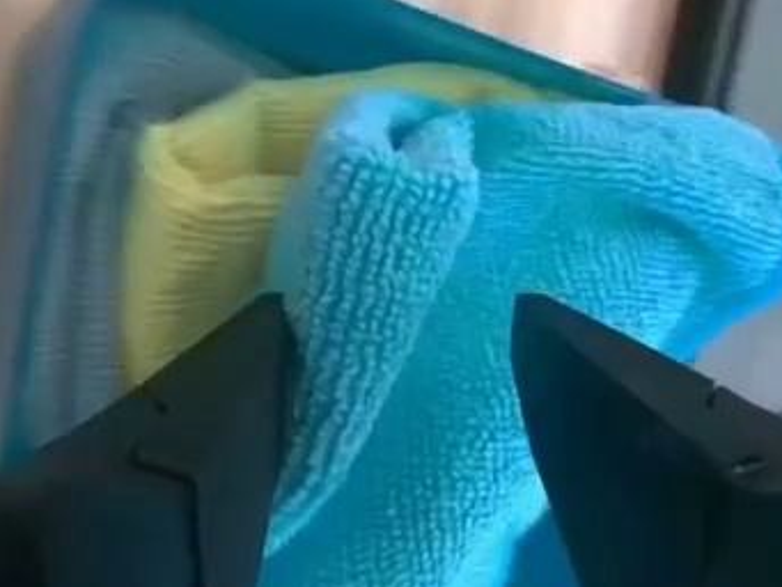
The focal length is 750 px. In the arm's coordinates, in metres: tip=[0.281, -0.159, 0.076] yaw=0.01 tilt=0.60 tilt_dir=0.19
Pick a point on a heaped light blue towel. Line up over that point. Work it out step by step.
Heaped light blue towel: pixel (514, 255)
Going straight down, the gripper lands at: (165, 186)
Offset right in the picture: about 0.020 m
Offset up in the picture: about 0.007 m, ignoring height (the point only appears below the landing spot because of the viewpoint)
Picture right, in the arm's axes = (cos(yaw), sin(yaw)) = (cos(0.01), sin(0.01)) = (1.000, 0.010)
Picture up, in the arm's axes = (-sin(yaw), cos(yaw)) = (-0.010, 1.000)
Move = offset right * picture right + offset up * picture up = 0.020 * (1.000, 0.010) + 0.007 * (-0.010, 1.000) = (0.020, 0.007) m
Goal = tip + move = (0.281, -0.159) + (0.020, 0.007) = (0.301, -0.152) m
Distance to move = sqrt(0.020^2 + 0.007^2) = 0.021 m
Already lined up (within 0.02 m)? 0.021 >= 0.02, so no
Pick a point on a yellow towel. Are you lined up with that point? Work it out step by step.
Yellow towel: pixel (205, 177)
Going straight down, the gripper lands at: (165, 186)
Offset right in the picture: about -0.022 m, ignoring height (the point only appears right of the landing spot because of the viewpoint)
Offset up in the picture: about 0.020 m
Picture right, in the arm's axes = (cos(yaw), sin(yaw)) = (cos(0.01), sin(0.01)) = (1.000, 0.010)
Picture up, in the arm's axes = (-sin(yaw), cos(yaw)) = (-0.010, 1.000)
Move = offset right * picture right + offset up * picture up = -0.022 * (1.000, 0.010) + 0.020 * (-0.010, 1.000) = (-0.022, 0.020) m
Goal = tip + move = (0.281, -0.159) + (-0.022, 0.020) = (0.259, -0.139) m
Distance to move = sqrt((-0.022)^2 + 0.020^2) = 0.030 m
Lined up (within 0.02 m)? 0.030 >= 0.02, so no
